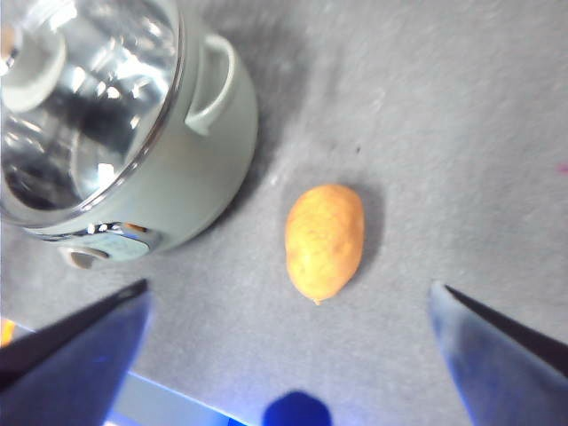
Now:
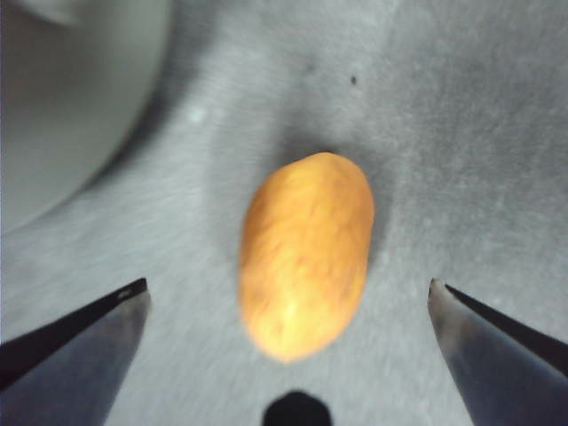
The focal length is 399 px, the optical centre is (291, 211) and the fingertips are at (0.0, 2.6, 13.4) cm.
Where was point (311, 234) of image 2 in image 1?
[316, 219]
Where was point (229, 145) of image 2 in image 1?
[290, 194]
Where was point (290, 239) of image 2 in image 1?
[305, 222]
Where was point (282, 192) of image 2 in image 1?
[303, 200]
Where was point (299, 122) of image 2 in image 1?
[328, 177]
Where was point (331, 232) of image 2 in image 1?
[327, 218]
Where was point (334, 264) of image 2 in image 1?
[328, 233]
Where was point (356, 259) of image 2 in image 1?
[342, 231]
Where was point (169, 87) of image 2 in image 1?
[259, 168]
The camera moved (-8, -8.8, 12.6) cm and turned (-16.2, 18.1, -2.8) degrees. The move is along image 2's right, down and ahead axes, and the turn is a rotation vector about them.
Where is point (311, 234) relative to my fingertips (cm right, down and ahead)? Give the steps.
In image 1: (316, 219)
Lens distortion: small
With the camera's turn undone = (316, 219) rotated by (16.2, -18.1, 2.8) degrees = (188, 99)
Disparity in y = 99 - 234 = -135 px
Pixels from centre = 99 - 211 = -112 px
Depth = (focal length × move down - pixels from centre × move ahead) / disparity = (399 × (-8.8) - (-112) × 12.6) / (-135) = (-3511.2 - (-1411.2)) / (-135) = -2100 / (-135) = 15.6 cm
Right of the camera = (x - centre x) × depth / focal length = (311 - 291) × 15.6 / 399 = 0.8 cm
Down from the camera = (y - centre y) × depth / focal length = (234 - 211) × 15.6 / 399 = 0.9 cm
Offset = (right, down, depth) - fingertips = (0.8, 0.9, 15.6) - (0.0, 2.6, 13.4) = (0.8, -1.7, 2.2) cm
Is that point where the fingertips would close? no
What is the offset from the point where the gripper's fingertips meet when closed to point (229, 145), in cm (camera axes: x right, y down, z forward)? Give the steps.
In image 1: (290, 194)
Lens distortion: small
With the camera's turn undone = (290, 194) rotated by (16.2, -18.1, 2.8) degrees = (159, 68)
Disparity in y = 68 - 145 = -77 px
Pixels from centre = 68 - 211 = -143 px
Depth = (focal length × move down - pixels from centre × move ahead) / disparity = (399 × (-8.8) - (-143) × 12.6) / (-77) = (-3511.2 - (-1801.8)) / (-77) = -1709.4 / (-77) = 22.2 cm
Right of the camera = (x - centre x) × depth / focal length = (229 - 291) × 22.2 / 399 = -3.4 cm
Down from the camera = (y - centre y) × depth / focal length = (145 - 211) × 22.2 / 399 = -3.7 cm
Offset = (right, down, depth) - fingertips = (-3.4, -3.7, 22.2) - (0.0, 2.6, 13.4) = (-3.4, -6.3, 8.8) cm
Is that point where the fingertips would close? no
